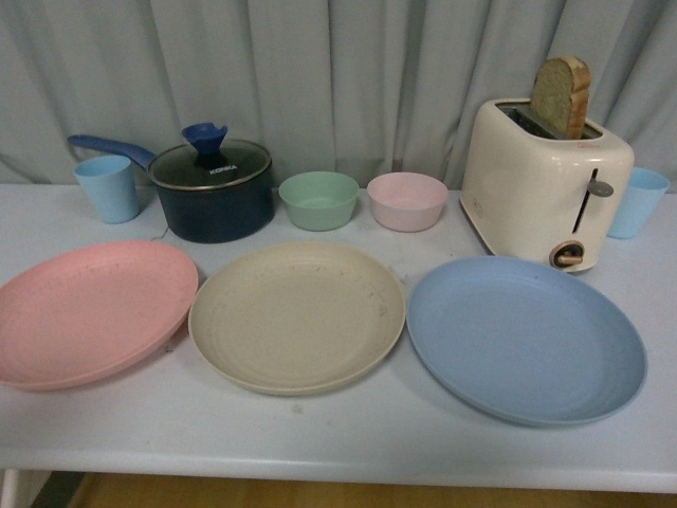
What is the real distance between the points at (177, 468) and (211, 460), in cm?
3.0
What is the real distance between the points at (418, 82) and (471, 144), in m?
0.121
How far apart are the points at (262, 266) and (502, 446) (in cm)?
31.5
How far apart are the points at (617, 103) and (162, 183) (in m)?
0.648
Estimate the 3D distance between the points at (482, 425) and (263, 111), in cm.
49.5
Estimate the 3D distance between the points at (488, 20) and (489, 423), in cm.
48.7
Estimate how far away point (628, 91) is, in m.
0.576
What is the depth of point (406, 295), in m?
0.429
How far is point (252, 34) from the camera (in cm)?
54.2
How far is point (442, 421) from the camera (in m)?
0.363
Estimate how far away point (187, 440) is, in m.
0.353
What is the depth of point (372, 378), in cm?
37.8
